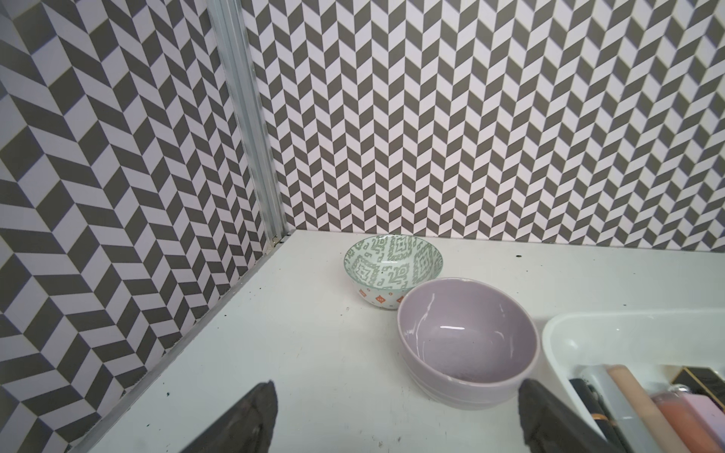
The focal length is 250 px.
Camera distance of the lilac bowl at pixel column 466, row 341?
=> 27 centimetres
my fingertips and the box at pixel column 627, row 319, less than 40 centimetres apart?
=> yes
How far apart sideways are the gripper tips and the lilac bowl at pixel column 466, row 341, and in what direction?
=> 9 centimetres right
